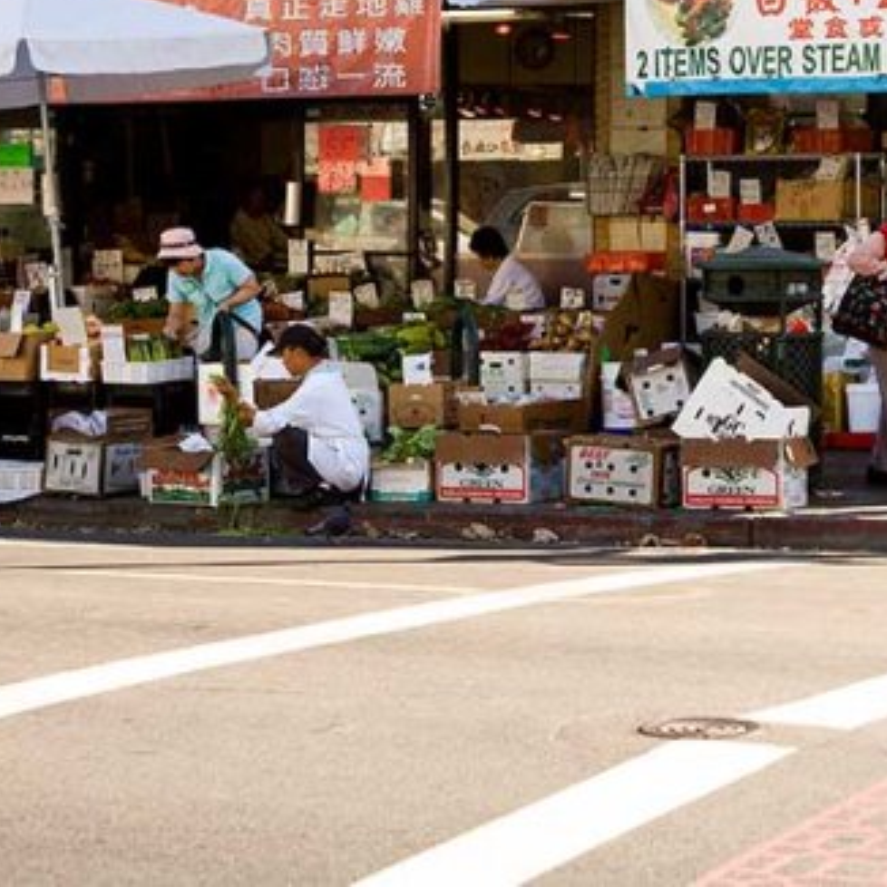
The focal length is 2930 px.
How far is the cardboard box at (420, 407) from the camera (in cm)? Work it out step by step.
Edge pixels: (387, 404), (453, 404)
Real size ~ 38.3 cm
Size in pixels = 453 - 387 = 66 px
Distance = focal length * real size / size in pixels = 2930 * 38.3 / 66 = 1700.3 cm
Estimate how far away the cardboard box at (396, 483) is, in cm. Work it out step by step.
Edge pixels: (369, 481), (433, 481)
Real size ~ 35.6 cm
Size in pixels = 433 - 369 = 64 px
Distance = focal length * real size / size in pixels = 2930 * 35.6 / 64 = 1629.8 cm
